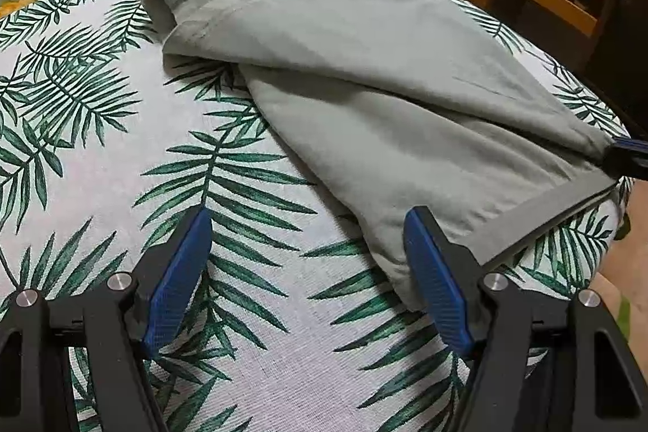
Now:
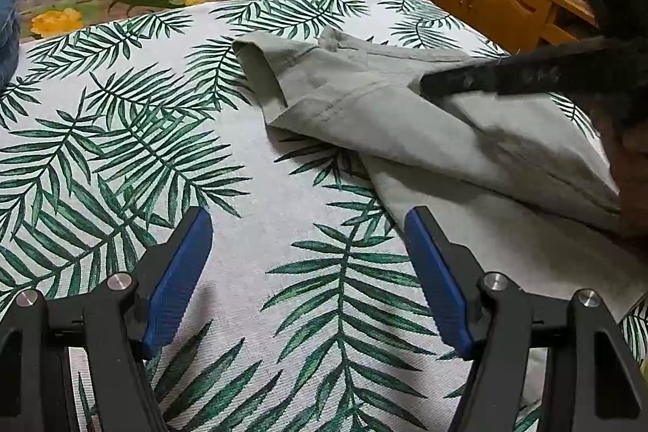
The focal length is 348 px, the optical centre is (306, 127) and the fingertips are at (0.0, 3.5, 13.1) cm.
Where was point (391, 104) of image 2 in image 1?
[263, 15]
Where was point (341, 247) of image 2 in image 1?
[211, 149]
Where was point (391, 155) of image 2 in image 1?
[262, 61]
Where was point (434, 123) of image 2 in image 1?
[306, 28]
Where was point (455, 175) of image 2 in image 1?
[323, 72]
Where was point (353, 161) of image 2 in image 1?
[235, 76]
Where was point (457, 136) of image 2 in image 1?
[329, 37]
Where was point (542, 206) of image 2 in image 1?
[446, 106]
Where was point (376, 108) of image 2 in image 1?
[248, 19]
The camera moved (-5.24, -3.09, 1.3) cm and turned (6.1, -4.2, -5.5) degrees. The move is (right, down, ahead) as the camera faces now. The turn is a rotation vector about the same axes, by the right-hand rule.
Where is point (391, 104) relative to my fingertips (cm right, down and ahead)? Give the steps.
Match in image 1: (263, 15)
Lens distortion: small
Without the rotation = (263, 15) rotated by (-6.1, 4.2, 5.5) degrees = (298, 53)
Shift in x = 298 - 391 = -93 px
Pixels from centre = 298 - 306 = -8 px
Depth = (focal length * move right - pixels from centre * move ahead) / shift = (348 * (-5.24) - (-8) * 1.3) / (-93) = (-1823.52 - (-10.4)) / (-93) = -1813.12 / (-93) = 19.5 cm
Right of the camera = (x - centre x) * depth / focal length = (391 - 306) * 19.5 / 348 = 4.8 cm
Down from the camera = (y - centre y) * depth / focal length = (104 - 127) * 19.5 / 348 = -1.3 cm
From the fingertips = (right, down, depth) - fingertips = (4.8, -1.3, 19.5) - (0.0, 3.5, 13.1) = (4.8, -4.8, 6.4) cm
Between the fingers? no
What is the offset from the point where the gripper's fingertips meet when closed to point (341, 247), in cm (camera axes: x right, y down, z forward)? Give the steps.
Match in image 1: (211, 149)
Lens distortion: small
Without the rotation = (211, 149) rotated by (-6.1, 4.2, 5.5) degrees = (234, 178)
Shift in x = 234 - 341 = -107 px
Pixels from centre = 234 - 306 = -72 px
Depth = (focal length * move right - pixels from centre * move ahead) / shift = (348 * (-5.24) - (-72) * 1.3) / (-107) = (-1823.52 - (-93.6)) / (-107) = -1729.92 / (-107) = 16.2 cm
Right of the camera: about 1.7 cm
Down from the camera: about 5.9 cm
From the fingertips = (right, down, depth) - fingertips = (1.7, 5.9, 16.2) - (0.0, 3.5, 13.1) = (1.7, 2.4, 3.1) cm
Between the fingers? no
